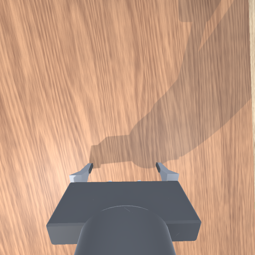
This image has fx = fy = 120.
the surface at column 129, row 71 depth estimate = 185 mm
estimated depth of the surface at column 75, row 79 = 175 mm
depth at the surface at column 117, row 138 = 192 mm
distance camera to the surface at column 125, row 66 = 184 mm
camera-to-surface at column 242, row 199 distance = 237 mm
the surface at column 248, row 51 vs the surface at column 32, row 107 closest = the surface at column 32, row 107
